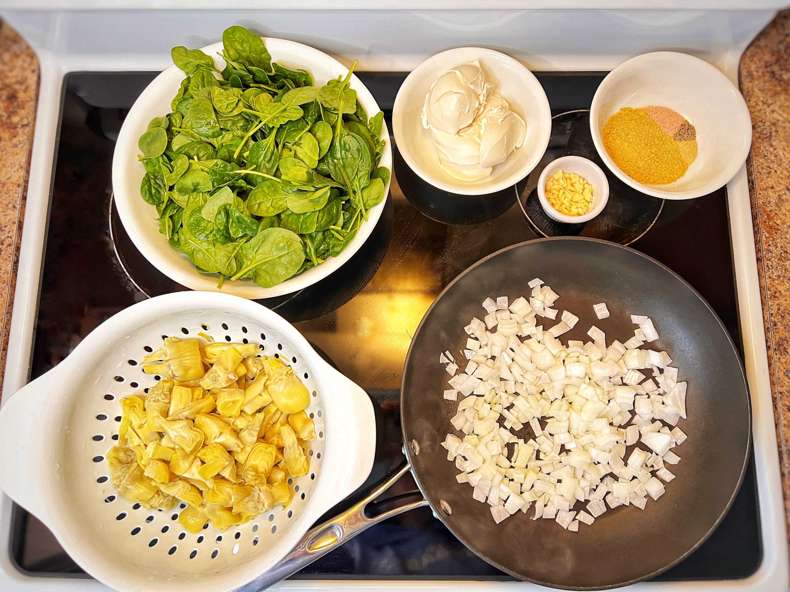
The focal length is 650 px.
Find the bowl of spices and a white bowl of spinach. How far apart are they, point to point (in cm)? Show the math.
Bowl of spices: pixel (671, 125), depth ≈ 63.0 cm
White bowl of spinach: pixel (252, 166), depth ≈ 55.9 cm
Difference across the image ≈ 39.2 cm
Depth difference = 63.0 − 55.9 = 7.1 cm
Total distance = √(difference across the image² + depth difference²) = √(39.2² + 7.1²) = 39.8 cm
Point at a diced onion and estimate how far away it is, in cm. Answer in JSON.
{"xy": [560, 413], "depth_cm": 60.6}
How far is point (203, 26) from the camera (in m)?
0.606
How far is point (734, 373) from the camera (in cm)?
59.2
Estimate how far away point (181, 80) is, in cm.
58.9
